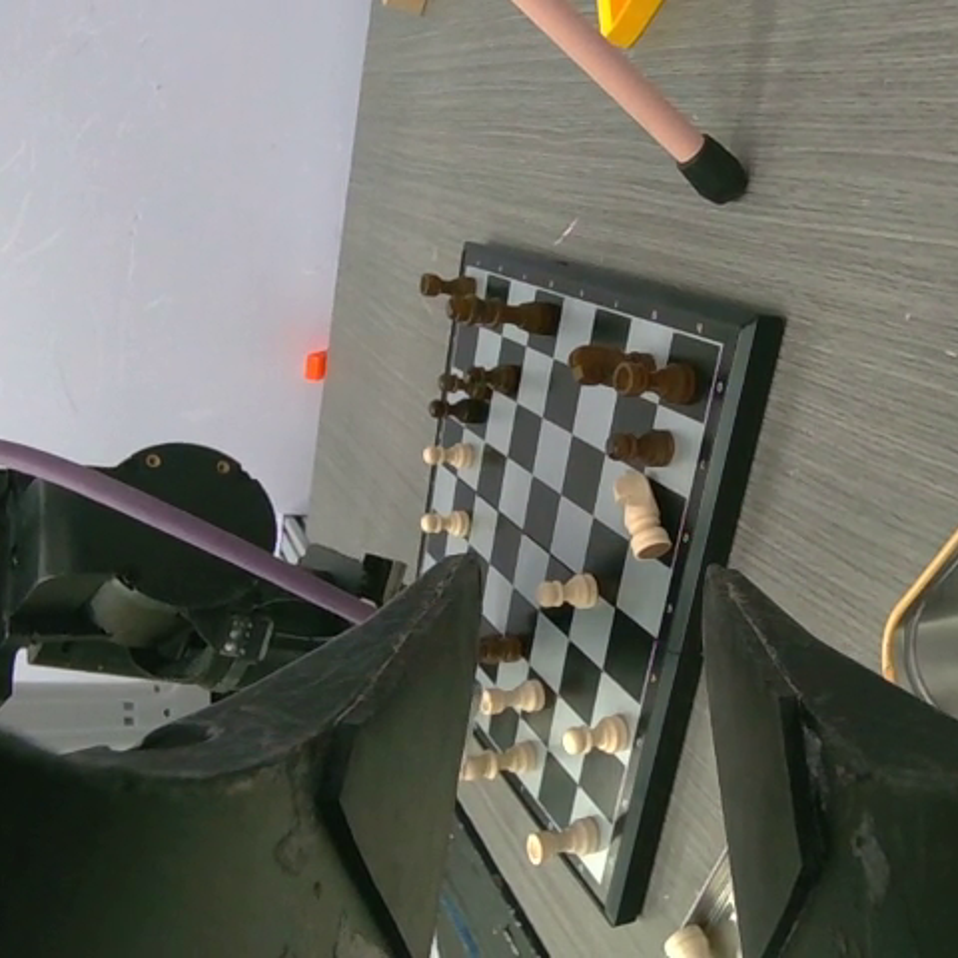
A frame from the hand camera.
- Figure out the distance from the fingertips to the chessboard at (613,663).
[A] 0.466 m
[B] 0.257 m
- B
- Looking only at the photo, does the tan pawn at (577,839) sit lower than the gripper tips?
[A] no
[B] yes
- B
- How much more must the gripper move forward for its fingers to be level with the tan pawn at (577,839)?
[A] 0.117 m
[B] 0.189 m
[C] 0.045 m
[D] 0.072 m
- C
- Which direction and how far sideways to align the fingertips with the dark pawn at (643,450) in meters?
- Right by 0.019 m.
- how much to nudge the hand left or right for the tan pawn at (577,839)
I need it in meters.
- Left by 0.009 m.
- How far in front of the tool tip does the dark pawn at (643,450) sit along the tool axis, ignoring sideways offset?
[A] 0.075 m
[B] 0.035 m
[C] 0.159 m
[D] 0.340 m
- C
